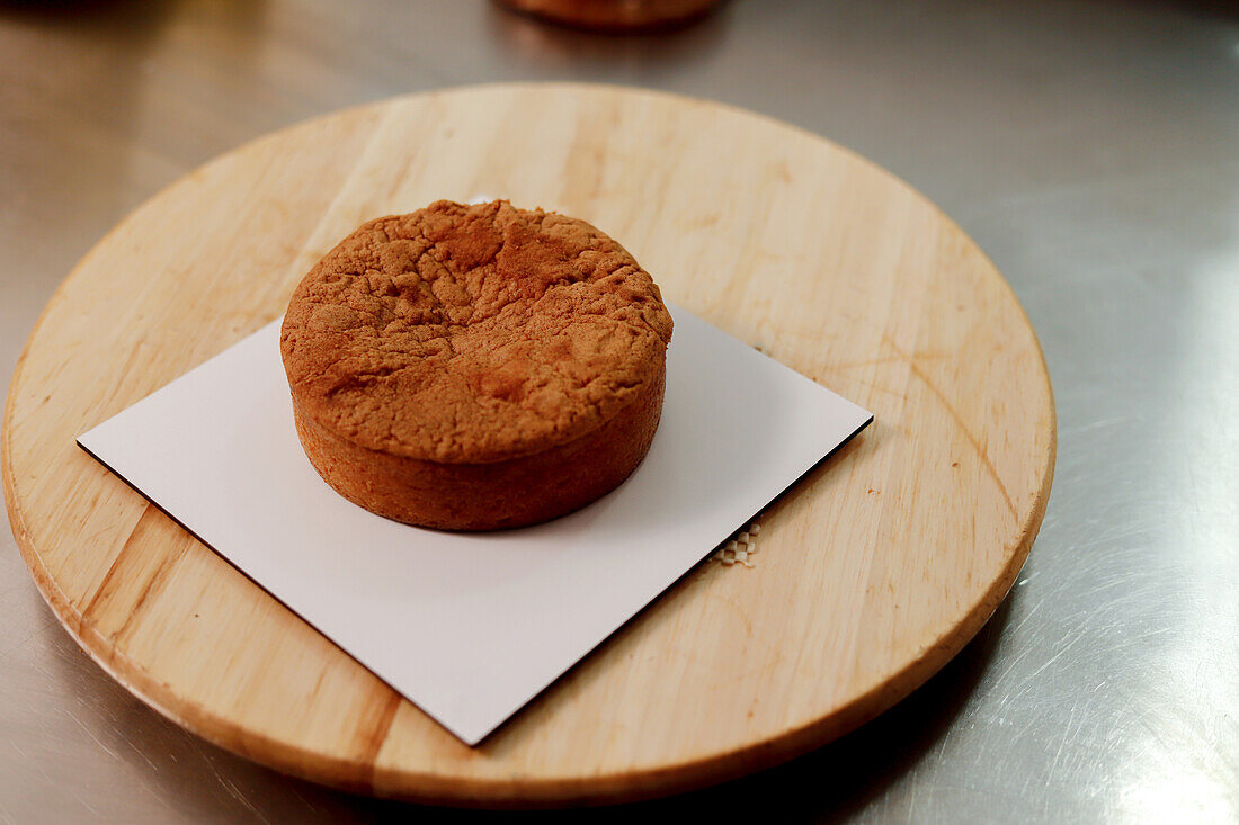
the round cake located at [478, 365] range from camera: 640 millimetres.
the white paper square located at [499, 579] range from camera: 624 millimetres.
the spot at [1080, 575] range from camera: 732 millimetres.
